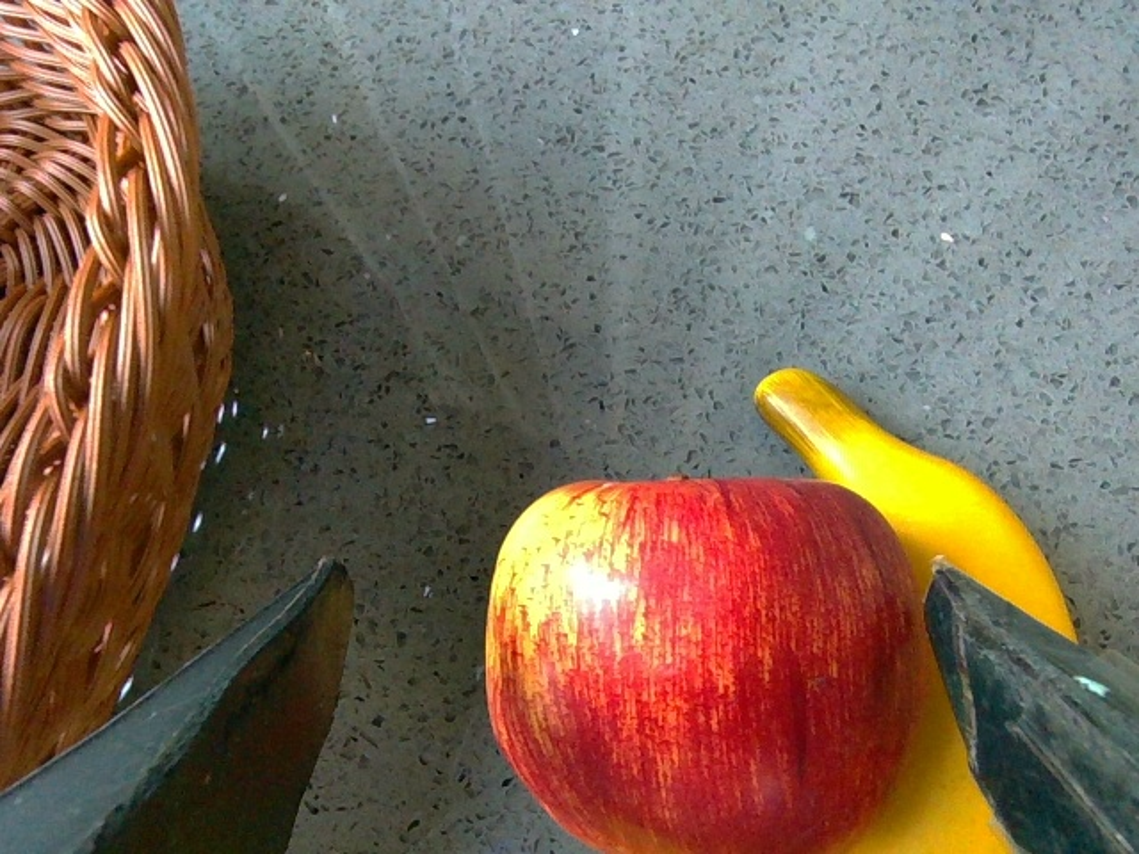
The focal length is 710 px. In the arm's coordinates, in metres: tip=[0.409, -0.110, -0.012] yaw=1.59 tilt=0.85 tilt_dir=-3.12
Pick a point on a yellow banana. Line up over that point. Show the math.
Yellow banana: pixel (938, 507)
Spot straight below the gripper: (630, 585)
Error right in the picture ≈ 0.065 m
Error up in the picture ≈ 0.020 m
Picture right, in the arm's axes = (cos(yaw), sin(yaw)) = (cos(1.59), sin(1.59)) = (-0.019, 1.000)
Picture up, in the arm's axes = (-sin(yaw), cos(yaw)) = (-1.000, -0.019)
Move = error right × picture right + error up × picture up = 0.065 × (-0.019, 1.000) + 0.020 × (-1.000, -0.019) = (-0.021, 0.065) m
New position = tip + move = (0.409, -0.110) + (-0.021, 0.065) = (0.388, -0.045) m
Length of the move = √((-0.021)² + 0.065²) = 0.068 m
Lined up before moving (within 0.02 m)? 0.068 ≥ 0.02, so no
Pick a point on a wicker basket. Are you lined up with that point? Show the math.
Wicker basket: pixel (116, 324)
Spot straight below the gripper: (630, 585)
Error right in the picture ≈ -0.082 m
Error up in the picture ≈ 0.039 m
Picture right, in the arm's axes = (cos(yaw), sin(yaw)) = (cos(1.59), sin(1.59)) = (-0.019, 1.000)
Picture up, in the arm's axes = (-sin(yaw), cos(yaw)) = (-1.000, -0.019)
Move = error right × picture right + error up × picture up = -0.082 × (-0.019, 1.000) + 0.039 × (-1.000, -0.019) = (-0.037, -0.083) m
New position = tip + move = (0.409, -0.110) + (-0.037, -0.083) = (0.372, -0.193) m
Length of the move = √((-0.037)² + (-0.083)²) = 0.091 m
Lined up (within 0.02 m)? 0.091 ≥ 0.02, so no
